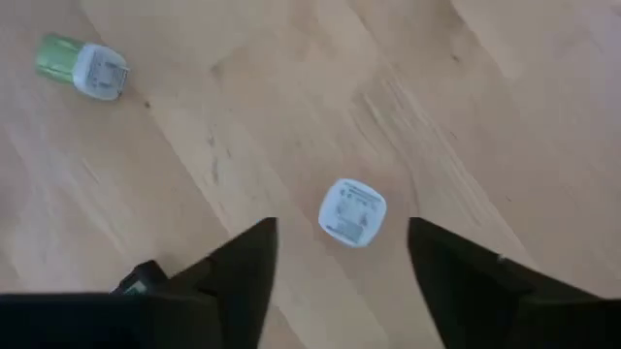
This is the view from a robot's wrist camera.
<question>Which side of the green roll located at (x=58, y=57), left or right in the camera view, faces away from the small white-ended roll located at (x=352, y=212)?</question>
<answer>left</answer>
<question>Suppose the small white-ended roll located at (x=352, y=212) leans over sideways onto the green roll located at (x=58, y=57). Which side of the small white-ended roll located at (x=352, y=212) should be propped, right or left, camera's view?</question>
<answer>left</answer>
